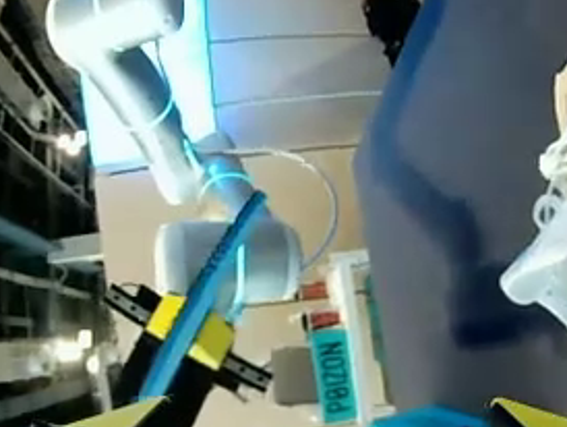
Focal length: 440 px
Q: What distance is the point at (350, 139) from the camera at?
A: About 2.45 metres.
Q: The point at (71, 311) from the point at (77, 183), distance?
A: About 2.13 metres.
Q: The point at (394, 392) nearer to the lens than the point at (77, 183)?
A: Yep.
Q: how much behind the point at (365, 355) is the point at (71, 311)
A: About 4.82 metres.
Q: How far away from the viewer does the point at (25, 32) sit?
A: About 5.35 metres.
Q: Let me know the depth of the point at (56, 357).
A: About 6.06 metres.
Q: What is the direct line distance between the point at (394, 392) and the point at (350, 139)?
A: About 1.70 metres.
